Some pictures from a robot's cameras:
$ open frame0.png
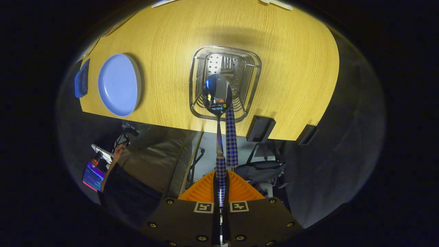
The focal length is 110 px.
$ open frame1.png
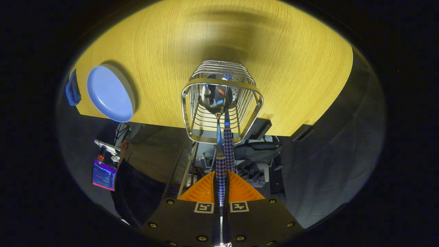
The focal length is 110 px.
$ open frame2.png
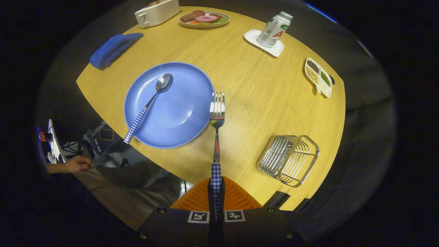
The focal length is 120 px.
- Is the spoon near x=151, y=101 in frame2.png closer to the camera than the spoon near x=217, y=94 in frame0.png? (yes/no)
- no
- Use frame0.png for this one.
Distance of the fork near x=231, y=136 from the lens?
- approx. 0.135 metres
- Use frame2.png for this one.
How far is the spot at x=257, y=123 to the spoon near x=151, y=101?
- approx. 0.248 metres
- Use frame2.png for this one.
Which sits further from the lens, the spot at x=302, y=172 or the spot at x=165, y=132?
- the spot at x=302, y=172
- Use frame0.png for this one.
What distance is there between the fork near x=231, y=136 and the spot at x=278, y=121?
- approx. 0.204 metres
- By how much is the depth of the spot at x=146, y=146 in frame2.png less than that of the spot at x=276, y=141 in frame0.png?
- 0.876 metres
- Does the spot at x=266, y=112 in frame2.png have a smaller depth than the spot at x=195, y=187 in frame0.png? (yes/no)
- no
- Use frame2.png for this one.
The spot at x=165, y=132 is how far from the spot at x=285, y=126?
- approx. 0.288 metres
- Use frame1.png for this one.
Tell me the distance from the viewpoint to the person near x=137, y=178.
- approx. 0.266 metres
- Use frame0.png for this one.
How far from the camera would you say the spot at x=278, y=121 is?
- approx. 0.278 metres
